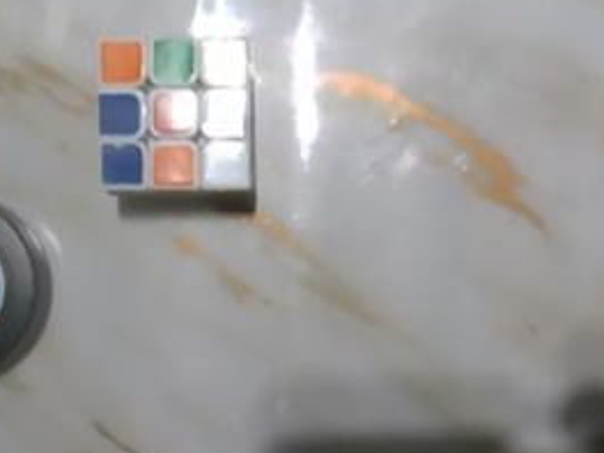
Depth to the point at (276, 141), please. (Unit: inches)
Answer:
16.8 inches
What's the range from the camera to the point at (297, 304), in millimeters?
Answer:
426 millimeters
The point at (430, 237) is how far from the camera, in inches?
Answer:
16.8 inches
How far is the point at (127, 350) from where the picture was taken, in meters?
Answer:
0.425 meters
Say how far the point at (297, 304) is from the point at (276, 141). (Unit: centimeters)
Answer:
6.8 centimeters
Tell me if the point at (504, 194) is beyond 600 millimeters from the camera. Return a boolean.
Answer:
false
